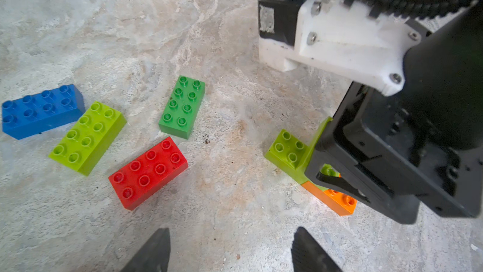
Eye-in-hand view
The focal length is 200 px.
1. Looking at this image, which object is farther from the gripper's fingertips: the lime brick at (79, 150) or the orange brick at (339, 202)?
the lime brick
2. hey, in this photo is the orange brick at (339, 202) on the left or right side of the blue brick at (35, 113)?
right
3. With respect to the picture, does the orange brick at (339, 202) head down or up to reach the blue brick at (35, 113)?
up
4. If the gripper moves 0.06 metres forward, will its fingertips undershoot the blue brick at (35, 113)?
yep
